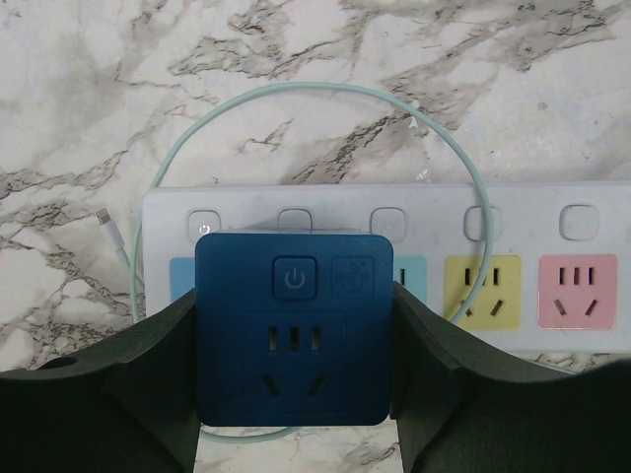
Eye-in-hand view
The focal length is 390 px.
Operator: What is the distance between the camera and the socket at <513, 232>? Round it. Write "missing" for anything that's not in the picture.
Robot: 17 cm
